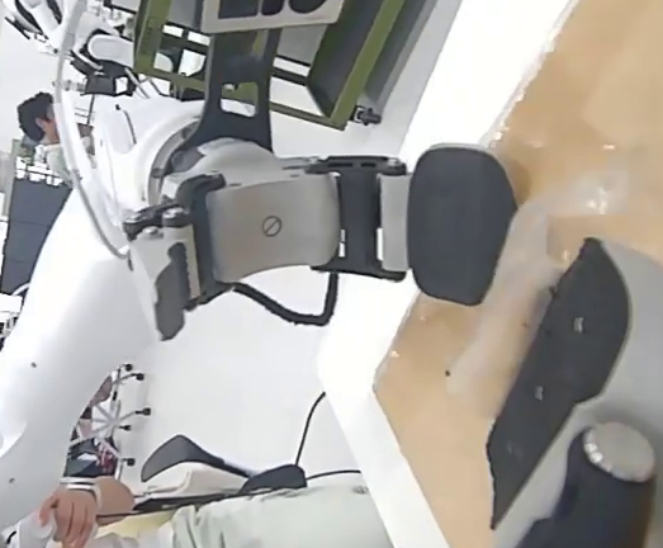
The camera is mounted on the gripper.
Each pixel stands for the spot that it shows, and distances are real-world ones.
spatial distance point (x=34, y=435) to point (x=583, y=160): 15 in
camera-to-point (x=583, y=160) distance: 8 in
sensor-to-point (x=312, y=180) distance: 10 in
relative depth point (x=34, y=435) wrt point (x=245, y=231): 7 in
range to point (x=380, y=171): 9 in
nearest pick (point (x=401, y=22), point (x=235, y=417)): point (x=401, y=22)
